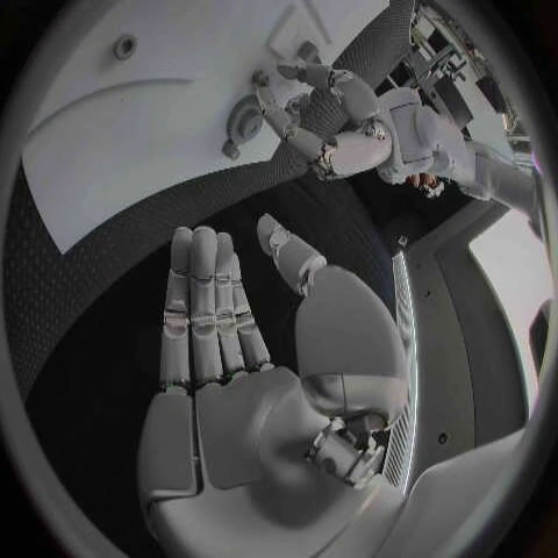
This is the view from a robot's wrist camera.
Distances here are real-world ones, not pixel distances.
Straight-line distance, point (x=154, y=167) to point (x=185, y=117): 5.5 cm.
The distance between the lens and point (x=173, y=149) is 12.8 cm.
From the lens, point (x=214, y=151) is about 18.4 cm away.
Point (x=144, y=220) has a depth from the camera of 16.6 cm.
In this photo, of point (x=185, y=117) and point (x=201, y=133), the more distant one is point (x=201, y=133).
Measured from the camera, the farther of point (x=154, y=167) and point (x=267, y=140) is point (x=267, y=140).
